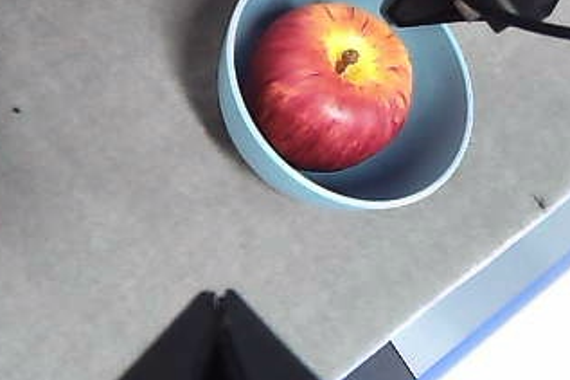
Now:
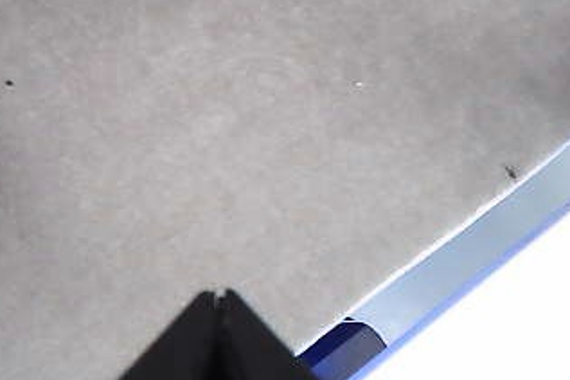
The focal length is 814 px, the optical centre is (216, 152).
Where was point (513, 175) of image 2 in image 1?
[542, 205]
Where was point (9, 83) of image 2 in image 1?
[16, 111]
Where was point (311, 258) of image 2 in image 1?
[333, 297]
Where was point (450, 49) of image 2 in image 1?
[479, 70]
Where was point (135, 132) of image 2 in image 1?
[150, 162]
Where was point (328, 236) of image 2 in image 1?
[350, 273]
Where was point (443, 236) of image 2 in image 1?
[469, 272]
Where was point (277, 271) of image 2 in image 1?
[298, 311]
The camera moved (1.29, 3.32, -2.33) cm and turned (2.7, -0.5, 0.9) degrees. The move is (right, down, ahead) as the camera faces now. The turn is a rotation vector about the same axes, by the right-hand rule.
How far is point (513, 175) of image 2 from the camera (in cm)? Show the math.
In image 1: (542, 205)
Lens distortion: small
Corrected for the turn = (542, 205) rotated by (-2.7, 0.5, -0.9) degrees = (553, 239)
Parallax in y = 239 − 175 = 64 px
Pixels from centre = 239 − 152 = 87 px
Depth = (focal length × move down − pixels from centre × move ahead) / parallax = (814 × 3.32 − 87 × (-2.33)) / 64 = (2702.48 − (-202.71)) / 64 = 2905.19 / 64 = 45.4 cm
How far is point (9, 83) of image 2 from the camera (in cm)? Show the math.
In image 1: (16, 111)
Lens distortion: small
Corrected for the turn = (16, 111) rotated by (-2.7, 0.5, -0.9) degrees = (23, 153)
Parallax in y = 153 − 83 = 70 px
Pixels from centre = 153 − 152 = 1 px
Depth = (focal length × move down − pixels from centre × move ahead) / parallax = (814 × 3.32 − 1 × (-2.33)) / 70 = (2702.48 − (-2.33)) / 70 = 2704.81 / 70 = 38.6 cm
